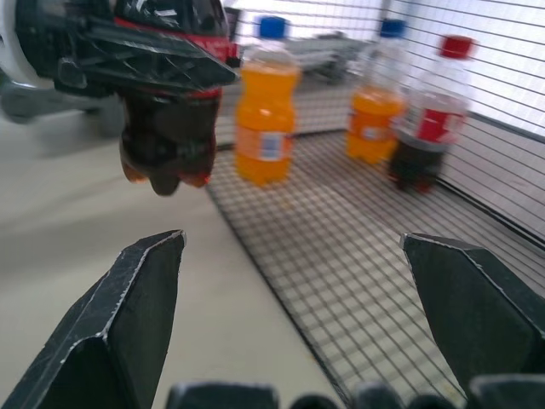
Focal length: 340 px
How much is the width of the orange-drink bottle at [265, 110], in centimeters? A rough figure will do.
5 centimeters wide.

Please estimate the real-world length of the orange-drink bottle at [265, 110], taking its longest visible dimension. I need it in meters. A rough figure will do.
Looks like 0.16 meters.

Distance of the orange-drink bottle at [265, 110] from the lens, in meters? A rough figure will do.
It's 0.32 meters away.

